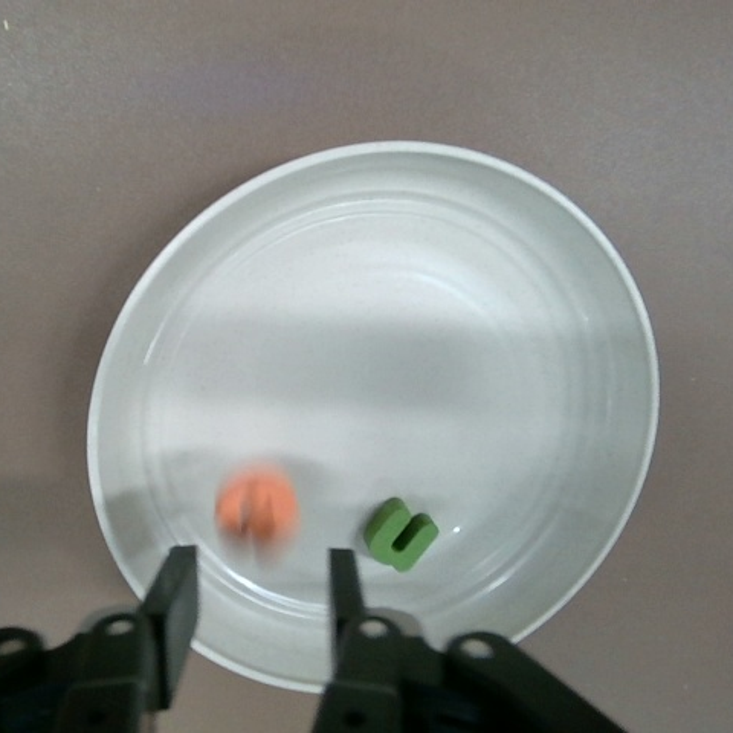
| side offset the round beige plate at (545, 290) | 3.8 in right |
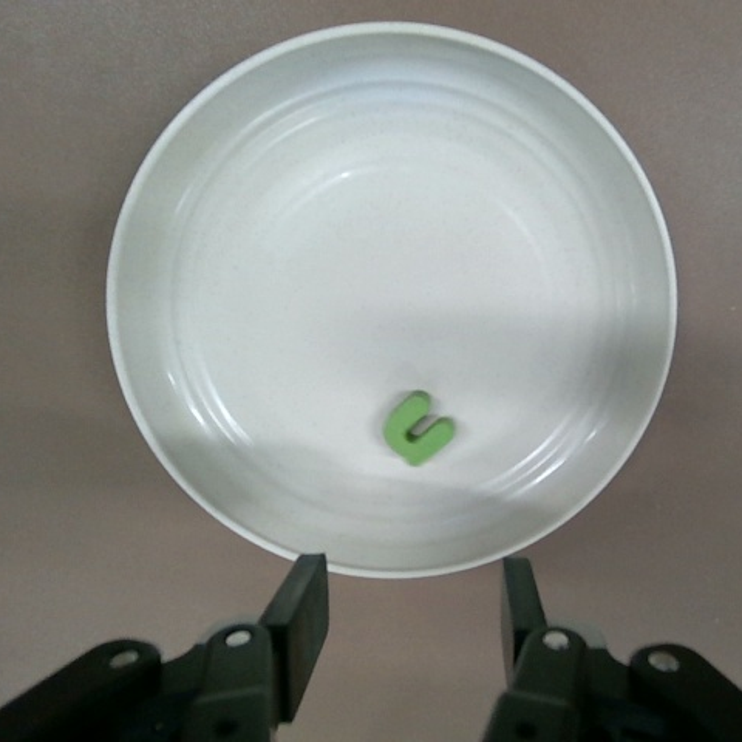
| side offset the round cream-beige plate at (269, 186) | 2.1 in left |
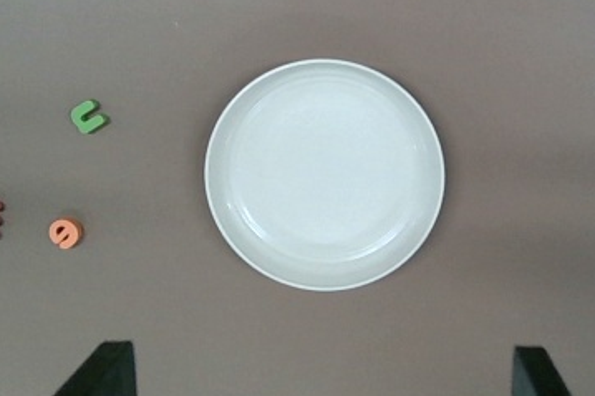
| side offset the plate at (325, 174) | 1.0 in left |
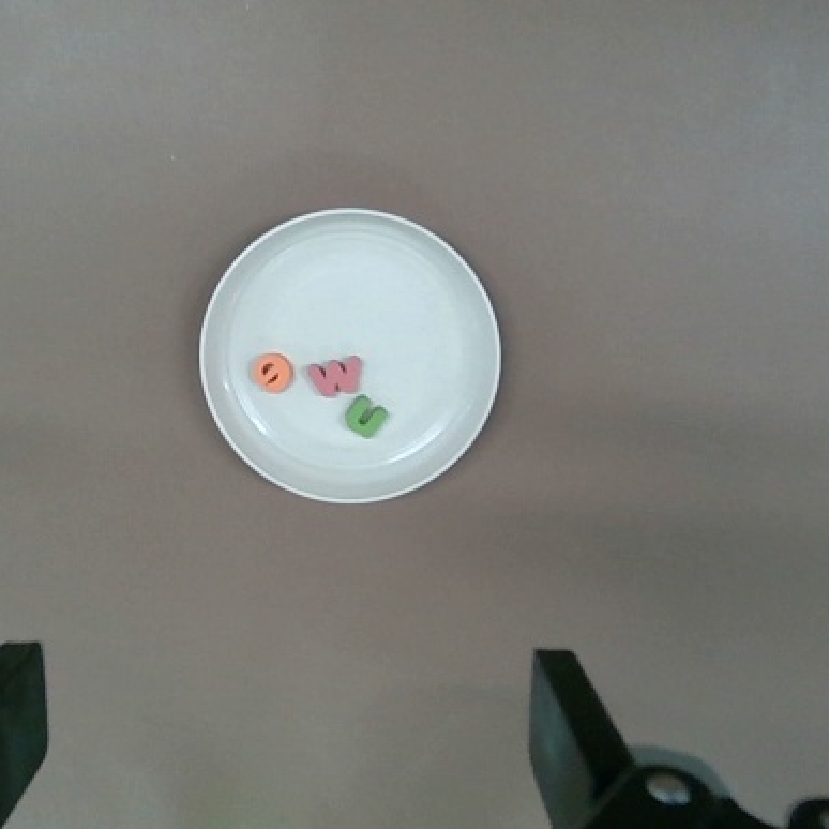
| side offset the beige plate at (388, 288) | 1.6 in right |
